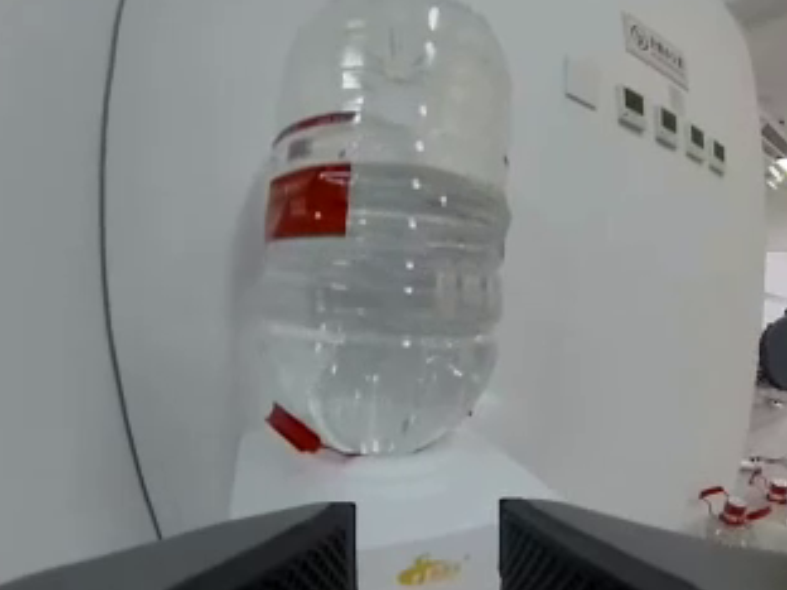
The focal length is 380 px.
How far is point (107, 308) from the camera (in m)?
0.393
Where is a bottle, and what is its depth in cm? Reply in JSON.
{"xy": [384, 215], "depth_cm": 29.2}
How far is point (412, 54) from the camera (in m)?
0.300
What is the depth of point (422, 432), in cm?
36.4
